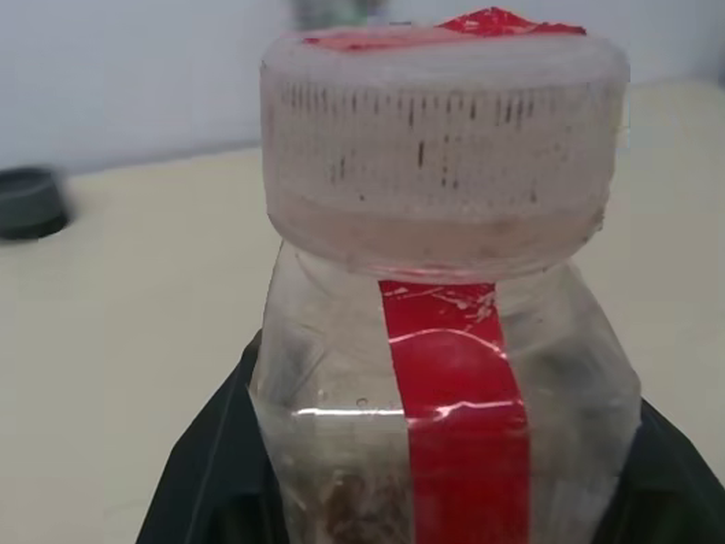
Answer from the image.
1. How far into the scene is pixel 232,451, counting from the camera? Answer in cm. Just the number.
6.3
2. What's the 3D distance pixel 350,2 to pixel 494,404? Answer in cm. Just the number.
51.0
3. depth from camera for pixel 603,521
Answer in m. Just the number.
0.062
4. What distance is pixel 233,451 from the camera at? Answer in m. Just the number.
0.063
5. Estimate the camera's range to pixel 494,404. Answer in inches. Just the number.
2.2
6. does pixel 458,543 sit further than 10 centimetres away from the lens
no
